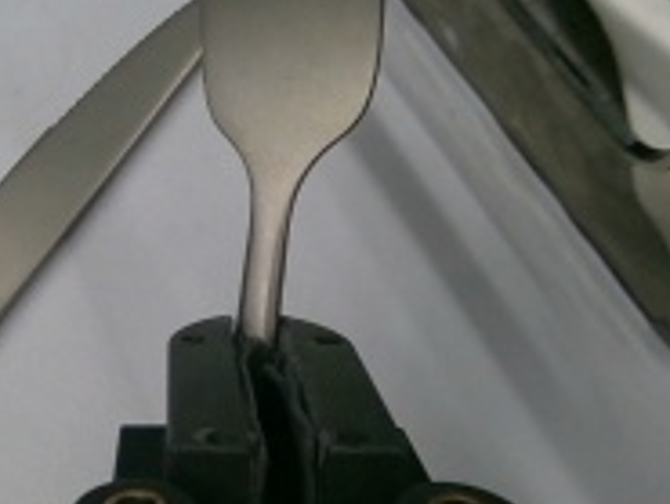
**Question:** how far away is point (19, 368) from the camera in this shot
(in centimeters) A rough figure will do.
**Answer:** around 16 cm

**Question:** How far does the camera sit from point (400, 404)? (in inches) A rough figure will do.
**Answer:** around 6 in

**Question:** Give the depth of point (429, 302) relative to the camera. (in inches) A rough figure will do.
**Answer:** around 7 in

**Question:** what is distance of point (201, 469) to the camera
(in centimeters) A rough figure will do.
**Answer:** around 7 cm

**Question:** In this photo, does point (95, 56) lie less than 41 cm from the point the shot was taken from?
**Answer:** yes

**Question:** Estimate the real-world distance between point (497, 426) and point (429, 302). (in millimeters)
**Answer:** around 28 mm

